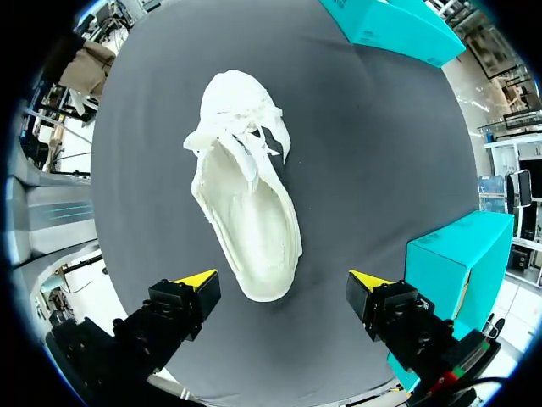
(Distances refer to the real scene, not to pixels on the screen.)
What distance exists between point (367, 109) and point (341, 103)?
45mm

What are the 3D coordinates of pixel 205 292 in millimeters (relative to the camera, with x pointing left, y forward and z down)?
(46, 89, 49)

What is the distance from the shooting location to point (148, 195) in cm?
24.1

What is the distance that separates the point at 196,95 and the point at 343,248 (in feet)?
1.129

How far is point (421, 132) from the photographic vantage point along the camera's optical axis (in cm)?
24.0

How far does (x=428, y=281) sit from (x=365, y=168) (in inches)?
8.24

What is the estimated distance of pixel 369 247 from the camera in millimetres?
254

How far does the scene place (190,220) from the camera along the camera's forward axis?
24.5cm

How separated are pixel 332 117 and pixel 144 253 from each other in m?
0.401

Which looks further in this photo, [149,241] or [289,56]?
[149,241]

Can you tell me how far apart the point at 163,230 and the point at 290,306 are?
0.800 feet

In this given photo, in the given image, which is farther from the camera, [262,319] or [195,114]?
[262,319]

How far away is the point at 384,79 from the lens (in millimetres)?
230

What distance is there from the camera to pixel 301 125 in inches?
9.36

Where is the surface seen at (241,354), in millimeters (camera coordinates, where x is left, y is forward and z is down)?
(88, 269, 303)

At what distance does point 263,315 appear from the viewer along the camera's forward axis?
26.0 cm

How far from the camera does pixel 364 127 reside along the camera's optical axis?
23.9 cm

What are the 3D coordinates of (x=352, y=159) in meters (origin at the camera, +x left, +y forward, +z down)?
(-0.101, 0.243, -0.072)

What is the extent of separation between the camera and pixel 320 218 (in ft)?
0.816

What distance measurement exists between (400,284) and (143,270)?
390 millimetres

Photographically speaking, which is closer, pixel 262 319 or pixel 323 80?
pixel 323 80
